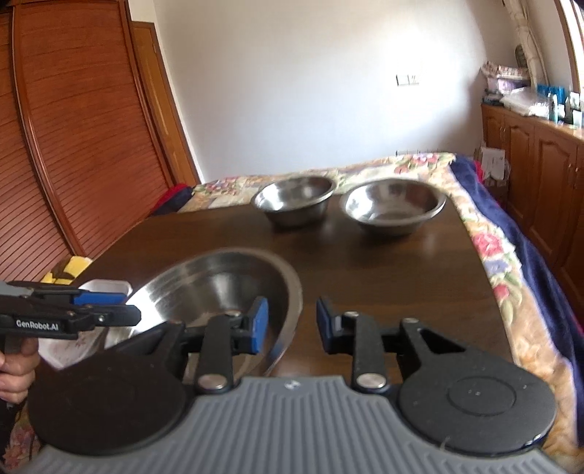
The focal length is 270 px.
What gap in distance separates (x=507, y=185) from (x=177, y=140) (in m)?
2.646

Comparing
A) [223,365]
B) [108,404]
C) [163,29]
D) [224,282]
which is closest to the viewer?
[108,404]

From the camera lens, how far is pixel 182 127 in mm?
2184

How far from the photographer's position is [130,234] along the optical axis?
0.548 meters

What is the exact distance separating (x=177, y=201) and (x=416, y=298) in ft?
4.337

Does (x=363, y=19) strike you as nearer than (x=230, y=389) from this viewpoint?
No

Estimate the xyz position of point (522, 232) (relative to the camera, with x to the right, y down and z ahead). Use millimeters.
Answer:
(1418, -45, 1234)

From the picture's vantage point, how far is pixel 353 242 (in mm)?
323

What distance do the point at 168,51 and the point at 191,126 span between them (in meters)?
0.797

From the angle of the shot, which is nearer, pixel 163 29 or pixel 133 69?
pixel 133 69

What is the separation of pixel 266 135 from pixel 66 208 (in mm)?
1679

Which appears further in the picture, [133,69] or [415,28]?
[415,28]

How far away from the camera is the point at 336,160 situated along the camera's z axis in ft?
6.919

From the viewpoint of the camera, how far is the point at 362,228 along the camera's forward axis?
0.341m

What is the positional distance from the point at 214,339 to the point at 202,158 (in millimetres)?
2572

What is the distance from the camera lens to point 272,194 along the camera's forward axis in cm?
43.4

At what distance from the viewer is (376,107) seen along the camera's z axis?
5.918ft

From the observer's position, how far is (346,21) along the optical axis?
147.7cm

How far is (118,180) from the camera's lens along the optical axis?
1.041 metres

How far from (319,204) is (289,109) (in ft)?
6.188

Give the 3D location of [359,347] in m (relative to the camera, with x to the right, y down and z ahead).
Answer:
(0.019, 0.031, 0.071)

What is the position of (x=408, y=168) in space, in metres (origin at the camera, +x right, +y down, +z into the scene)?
(0.540, -0.332, 1.165)

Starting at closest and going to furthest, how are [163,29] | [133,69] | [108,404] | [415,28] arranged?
[108,404] < [133,69] < [415,28] < [163,29]
